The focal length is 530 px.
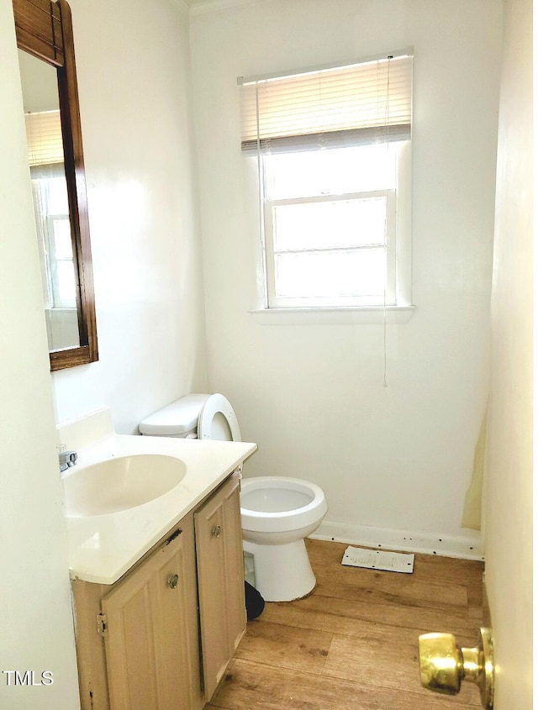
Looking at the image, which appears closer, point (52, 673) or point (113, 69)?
point (52, 673)

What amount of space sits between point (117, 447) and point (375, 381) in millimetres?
1296

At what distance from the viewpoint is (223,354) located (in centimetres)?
280

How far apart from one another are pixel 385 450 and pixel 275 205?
4.39 ft

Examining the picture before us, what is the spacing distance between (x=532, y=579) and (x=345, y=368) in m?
2.27

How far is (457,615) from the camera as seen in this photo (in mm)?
2117

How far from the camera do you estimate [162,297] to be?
238 centimetres

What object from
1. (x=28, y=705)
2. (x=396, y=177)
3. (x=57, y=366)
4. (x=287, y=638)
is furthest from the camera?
(x=396, y=177)

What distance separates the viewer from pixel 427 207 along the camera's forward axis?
7.79 feet

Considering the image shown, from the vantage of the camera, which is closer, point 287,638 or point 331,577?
point 287,638

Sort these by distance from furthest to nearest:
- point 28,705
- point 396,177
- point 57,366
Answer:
point 396,177 > point 57,366 > point 28,705

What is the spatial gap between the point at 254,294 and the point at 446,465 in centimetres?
126

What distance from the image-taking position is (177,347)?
2.51 m

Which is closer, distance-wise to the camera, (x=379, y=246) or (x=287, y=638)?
(x=287, y=638)

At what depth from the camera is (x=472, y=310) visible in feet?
7.77

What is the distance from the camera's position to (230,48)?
2.54m

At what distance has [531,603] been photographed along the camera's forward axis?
0.34 meters

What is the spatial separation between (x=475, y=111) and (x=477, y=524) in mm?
1877

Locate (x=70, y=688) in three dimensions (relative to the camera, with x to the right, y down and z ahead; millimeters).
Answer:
(-391, 656, 1033)

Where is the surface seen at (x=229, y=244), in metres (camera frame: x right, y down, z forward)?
(-0.21, -0.57, 2.70)

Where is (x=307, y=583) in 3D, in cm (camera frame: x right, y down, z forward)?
(17, 100, 230)

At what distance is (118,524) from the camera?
125cm

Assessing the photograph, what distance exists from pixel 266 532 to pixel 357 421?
791 mm
